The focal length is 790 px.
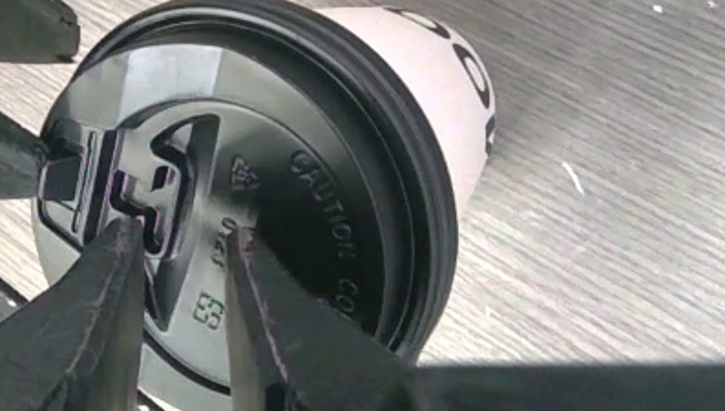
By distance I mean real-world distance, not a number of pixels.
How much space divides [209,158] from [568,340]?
0.154m

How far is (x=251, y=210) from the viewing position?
5.59 inches

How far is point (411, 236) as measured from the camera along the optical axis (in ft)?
0.454

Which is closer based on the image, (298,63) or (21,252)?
(298,63)

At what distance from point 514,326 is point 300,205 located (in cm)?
14.2

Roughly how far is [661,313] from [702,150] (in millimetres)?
48

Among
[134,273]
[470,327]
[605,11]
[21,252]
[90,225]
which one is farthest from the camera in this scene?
[21,252]

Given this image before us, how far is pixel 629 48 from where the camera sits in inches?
8.86

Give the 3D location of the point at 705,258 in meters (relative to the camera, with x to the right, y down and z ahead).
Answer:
(0.090, 0.013, 0.236)

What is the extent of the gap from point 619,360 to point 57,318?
0.653 feet

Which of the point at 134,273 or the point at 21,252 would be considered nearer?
the point at 134,273

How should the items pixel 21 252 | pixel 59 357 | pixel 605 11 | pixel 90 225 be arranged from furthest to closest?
pixel 21 252 → pixel 605 11 → pixel 90 225 → pixel 59 357

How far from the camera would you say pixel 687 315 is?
0.243 metres

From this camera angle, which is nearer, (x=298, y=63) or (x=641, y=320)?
(x=298, y=63)

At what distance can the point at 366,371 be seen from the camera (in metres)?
0.083

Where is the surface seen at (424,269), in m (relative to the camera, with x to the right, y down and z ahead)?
(0.010, 0.011, 0.139)

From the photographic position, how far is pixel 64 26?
6.87 inches

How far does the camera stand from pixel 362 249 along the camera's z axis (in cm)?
13.5

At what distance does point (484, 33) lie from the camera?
23.6 cm

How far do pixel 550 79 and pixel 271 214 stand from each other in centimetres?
12.2

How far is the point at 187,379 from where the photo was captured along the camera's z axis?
0.158 metres

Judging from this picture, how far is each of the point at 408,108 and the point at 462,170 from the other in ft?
0.139

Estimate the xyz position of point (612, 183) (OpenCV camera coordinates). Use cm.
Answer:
(6.8, -0.7, 23.8)
